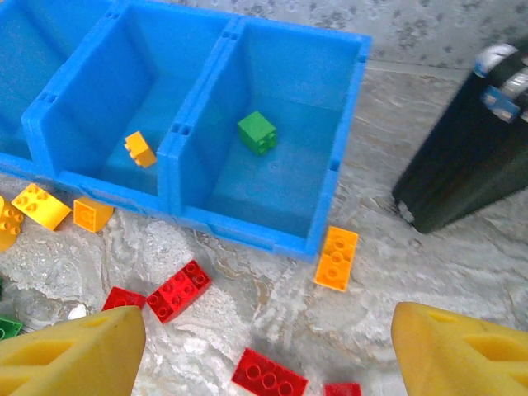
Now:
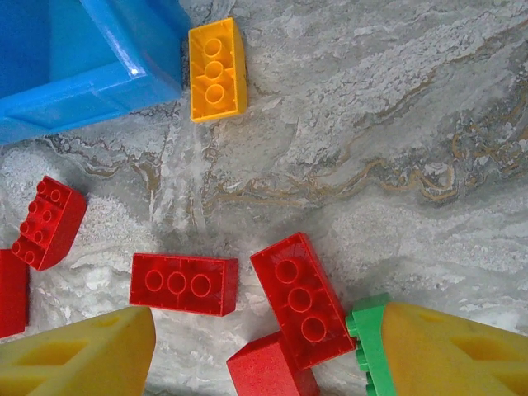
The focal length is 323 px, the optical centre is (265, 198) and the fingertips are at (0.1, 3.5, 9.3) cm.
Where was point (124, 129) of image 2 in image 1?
[254, 252]
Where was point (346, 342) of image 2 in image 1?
out of view
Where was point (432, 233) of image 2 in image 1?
out of view
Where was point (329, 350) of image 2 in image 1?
out of view
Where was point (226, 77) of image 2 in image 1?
[343, 266]
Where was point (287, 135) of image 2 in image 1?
[361, 314]
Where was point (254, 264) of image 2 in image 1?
[326, 391]
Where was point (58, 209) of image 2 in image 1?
[196, 288]
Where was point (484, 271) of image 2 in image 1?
out of view
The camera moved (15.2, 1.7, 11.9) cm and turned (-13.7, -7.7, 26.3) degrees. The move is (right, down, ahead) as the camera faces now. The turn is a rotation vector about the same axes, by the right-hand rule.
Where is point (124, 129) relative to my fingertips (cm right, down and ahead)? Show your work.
Match in image 1: (254, 252)
Lens distortion: small
Without the rotation = (254, 252) rotated by (13.7, 7.7, -26.3) degrees = (304, 166)
Disparity in x = 304 − 124 = 180 px
Pixels from centre = 304 − 265 = 39 px
Depth = (focal length × move right − pixels from centre × move ahead) ÷ disparity = (323 × 15.2 − 39 × 11.9) ÷ 180 = (4909.6 − 464.1) ÷ 180 = 4445.5 ÷ 180 = 24.7 cm
Right of the camera = (x − centre x) × depth ÷ focal length = (124 − 265) × 24.7 ÷ 323 = -10.8 cm
Down from the camera = (y − centre y) × depth ÷ focal length = (129 − 198) × 24.7 ÷ 323 = -5.3 cm
From the fingertips = (right, down, depth) − fingertips = (-10.8, -5.3, 24.7) − (0.1, 3.5, 9.3) = (-10.9, -8.8, 15.4) cm
Is that point where the fingertips would close? no
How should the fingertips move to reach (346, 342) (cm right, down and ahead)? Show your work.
Match in image 1: out of view, so can't triangulate
Depth ≈ 15.9 cm
Right of the camera ≈ 4.1 cm
Down from the camera ≈ 7.2 cm
From the fingertips = (right, down, depth) − fingertips = (4.1, 7.2, 15.9) − (0.1, 3.5, 9.3) = (4.0, 3.7, 6.6) cm
Is that point where the fingertips would close? no
